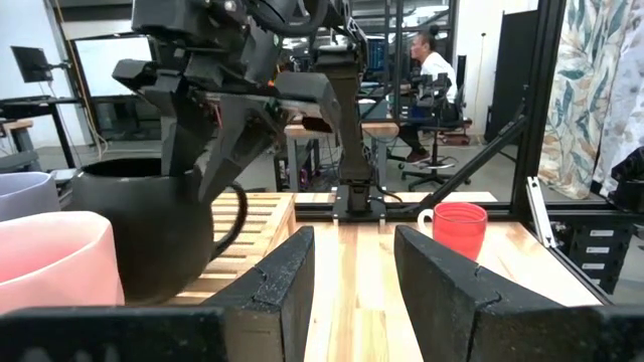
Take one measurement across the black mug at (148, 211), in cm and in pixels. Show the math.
True span ≈ 12.2 cm
Edge pixels: (117, 160), (190, 282)
Apparent span = √((190 - 117)² + (282 - 160)²) = 142 px
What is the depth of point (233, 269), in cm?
32.0
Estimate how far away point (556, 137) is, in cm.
370.0
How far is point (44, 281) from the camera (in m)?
0.15
